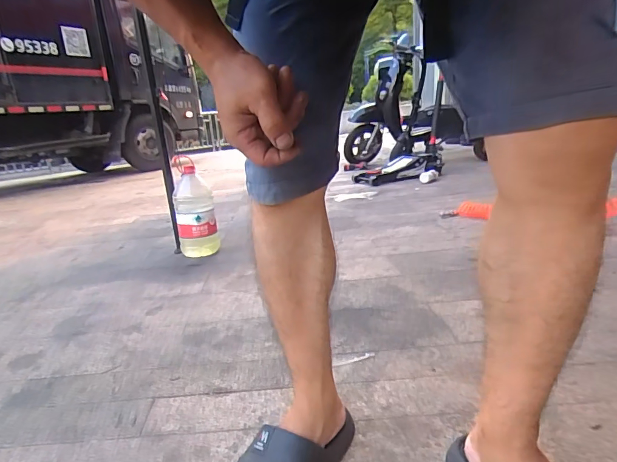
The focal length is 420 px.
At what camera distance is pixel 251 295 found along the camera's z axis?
45.15 inches

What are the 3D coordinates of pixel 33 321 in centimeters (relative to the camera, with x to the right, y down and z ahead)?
(-73.6, 24.3, 104.3)

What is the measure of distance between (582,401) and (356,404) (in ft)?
1.126

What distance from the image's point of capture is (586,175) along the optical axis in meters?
0.390

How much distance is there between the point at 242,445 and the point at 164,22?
564mm

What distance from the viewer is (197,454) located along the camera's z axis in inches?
23.25

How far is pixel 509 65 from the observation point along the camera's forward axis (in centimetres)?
39.8

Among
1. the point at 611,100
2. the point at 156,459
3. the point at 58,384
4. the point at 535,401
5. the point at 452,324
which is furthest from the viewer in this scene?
the point at 452,324

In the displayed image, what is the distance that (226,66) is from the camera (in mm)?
398

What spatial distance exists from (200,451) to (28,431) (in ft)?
1.006

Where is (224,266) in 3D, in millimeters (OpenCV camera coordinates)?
(-289, 124, 1408)

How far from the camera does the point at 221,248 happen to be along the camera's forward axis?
1.605 metres

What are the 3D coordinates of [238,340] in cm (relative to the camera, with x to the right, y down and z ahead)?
(-15.9, 24.8, 92.2)

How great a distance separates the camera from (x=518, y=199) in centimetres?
42.7

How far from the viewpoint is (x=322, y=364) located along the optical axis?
56.2 cm

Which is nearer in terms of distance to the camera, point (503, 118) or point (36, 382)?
point (503, 118)

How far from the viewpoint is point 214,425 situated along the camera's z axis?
652mm

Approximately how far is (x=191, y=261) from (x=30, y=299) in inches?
21.46

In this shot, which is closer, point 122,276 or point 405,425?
point 405,425

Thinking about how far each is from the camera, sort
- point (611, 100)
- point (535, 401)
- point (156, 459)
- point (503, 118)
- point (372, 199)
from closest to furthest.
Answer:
point (611, 100), point (503, 118), point (535, 401), point (156, 459), point (372, 199)

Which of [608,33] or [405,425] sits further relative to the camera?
[405,425]

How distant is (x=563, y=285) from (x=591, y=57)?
0.201 meters

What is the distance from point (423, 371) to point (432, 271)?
511 millimetres
